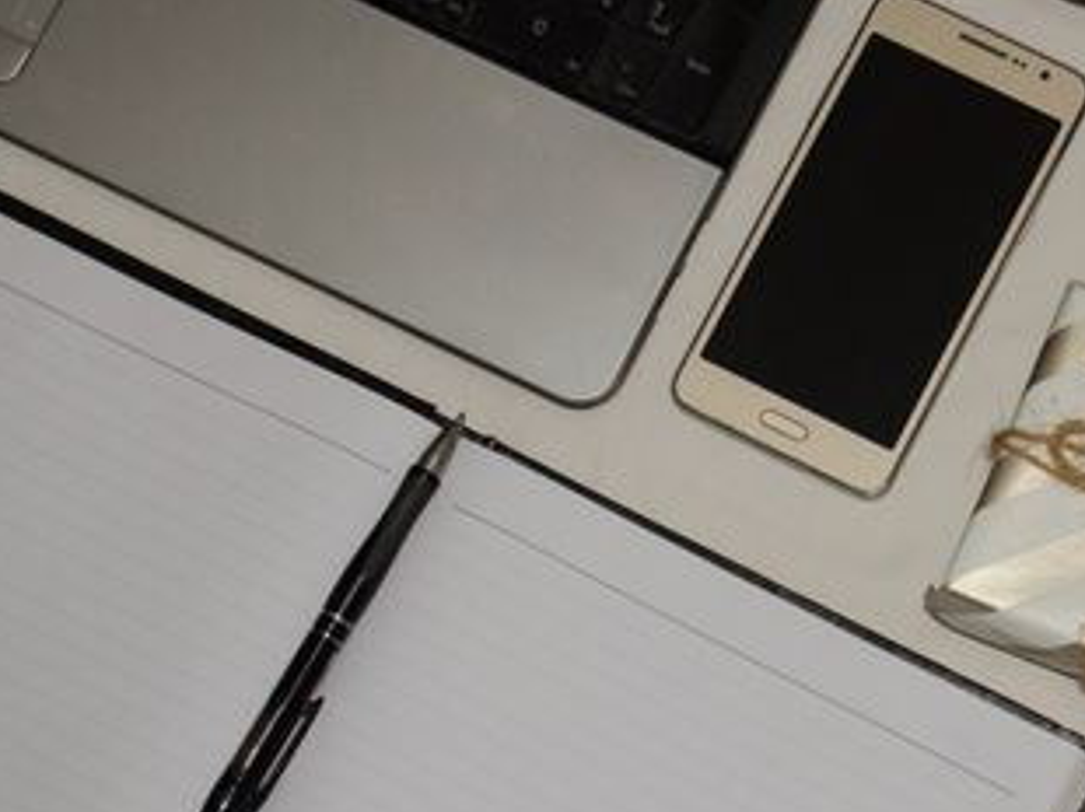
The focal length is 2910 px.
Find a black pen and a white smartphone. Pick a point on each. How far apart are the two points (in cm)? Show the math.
Black pen: pixel (316, 656), depth ≈ 84.0 cm
White smartphone: pixel (880, 239), depth ≈ 87.2 cm
Gap across the image ≈ 20.3 cm
Depth gap = 87.2 - 84.0 = 3.2 cm
Distance = sqrt(gap across the image^2 + depth gap^2) = sqrt(20.3^2 + 3.2^2) = 20.6 cm
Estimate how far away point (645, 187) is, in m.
0.873
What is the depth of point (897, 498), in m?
0.874
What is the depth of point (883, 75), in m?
0.882
